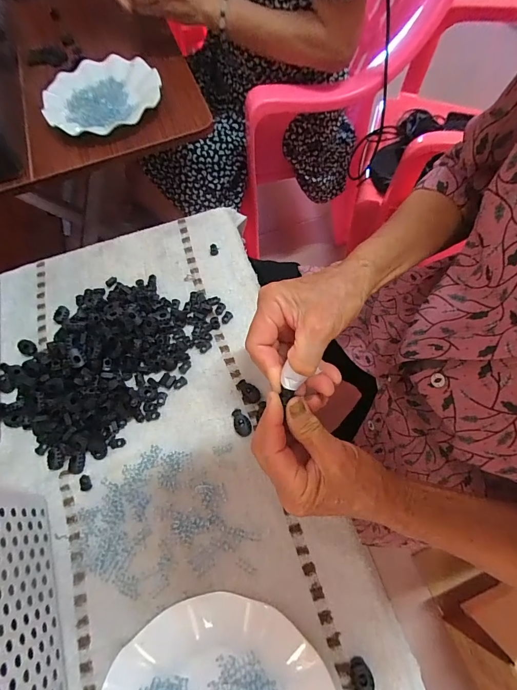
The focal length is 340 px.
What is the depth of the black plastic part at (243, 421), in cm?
36.2
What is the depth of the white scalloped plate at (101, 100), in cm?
55.6
